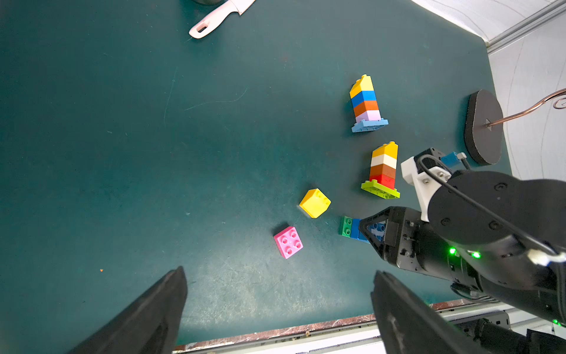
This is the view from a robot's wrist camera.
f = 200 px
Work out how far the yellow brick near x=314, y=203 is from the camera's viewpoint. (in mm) About 305 millimeters
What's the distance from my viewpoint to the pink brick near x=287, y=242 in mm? About 285 millimeters
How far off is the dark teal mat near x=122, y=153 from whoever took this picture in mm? About 255 millimeters
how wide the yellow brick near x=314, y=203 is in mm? About 38 millimeters
